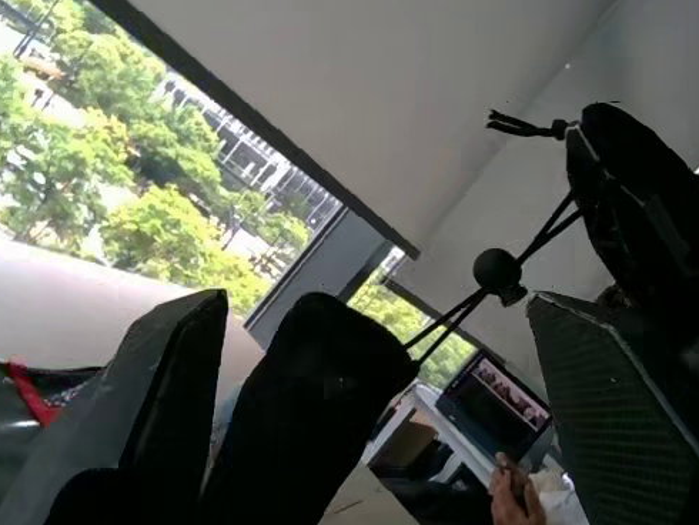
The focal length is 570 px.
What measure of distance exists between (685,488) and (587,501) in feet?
0.080

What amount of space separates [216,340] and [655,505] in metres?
0.066

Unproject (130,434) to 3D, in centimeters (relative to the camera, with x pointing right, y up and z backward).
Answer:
(-2.4, -1.9, -6.1)

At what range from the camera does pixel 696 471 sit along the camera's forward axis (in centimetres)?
6.1

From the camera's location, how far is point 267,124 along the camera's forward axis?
713mm

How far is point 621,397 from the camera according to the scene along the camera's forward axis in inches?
2.96

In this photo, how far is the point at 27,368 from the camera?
35.1 centimetres

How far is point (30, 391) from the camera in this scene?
0.336m

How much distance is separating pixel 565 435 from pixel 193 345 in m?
0.060

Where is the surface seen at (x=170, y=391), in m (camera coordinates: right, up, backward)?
(-0.022, -0.016, -0.069)

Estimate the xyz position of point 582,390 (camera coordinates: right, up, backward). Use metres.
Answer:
(0.035, -0.019, -0.086)

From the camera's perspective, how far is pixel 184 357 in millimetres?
77

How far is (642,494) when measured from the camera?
6.9 centimetres

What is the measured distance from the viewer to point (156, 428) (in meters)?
0.064

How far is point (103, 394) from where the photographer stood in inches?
2.63
